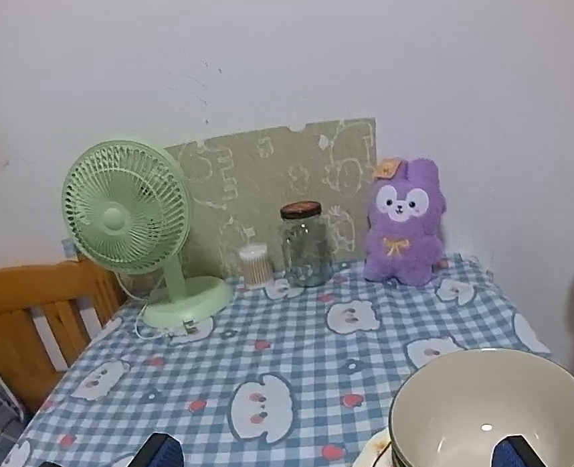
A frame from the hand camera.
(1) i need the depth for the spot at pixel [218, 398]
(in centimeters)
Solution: Close to 45.7 cm.
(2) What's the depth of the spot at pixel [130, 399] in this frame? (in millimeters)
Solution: The spot at pixel [130, 399] sits about 482 mm away.
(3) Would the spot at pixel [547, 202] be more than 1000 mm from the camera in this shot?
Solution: No
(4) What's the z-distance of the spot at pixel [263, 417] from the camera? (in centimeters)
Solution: It's 41.4 cm away.
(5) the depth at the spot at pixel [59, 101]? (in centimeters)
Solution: That's 74.2 cm.
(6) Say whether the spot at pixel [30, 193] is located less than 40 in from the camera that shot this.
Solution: Yes
